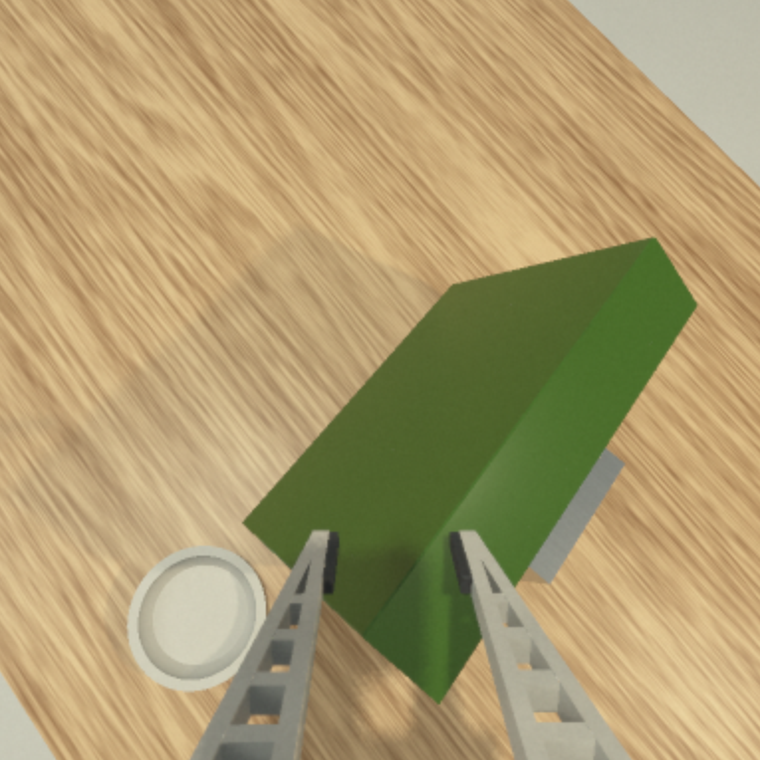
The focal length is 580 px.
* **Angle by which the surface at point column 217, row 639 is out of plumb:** 90 degrees
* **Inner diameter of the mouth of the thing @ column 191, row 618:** 4.3 centimeters
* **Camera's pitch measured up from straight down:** 19 degrees
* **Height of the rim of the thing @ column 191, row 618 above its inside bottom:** 0.8 centimeters
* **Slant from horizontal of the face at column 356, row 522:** 65 degrees
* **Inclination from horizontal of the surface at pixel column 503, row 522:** 25 degrees
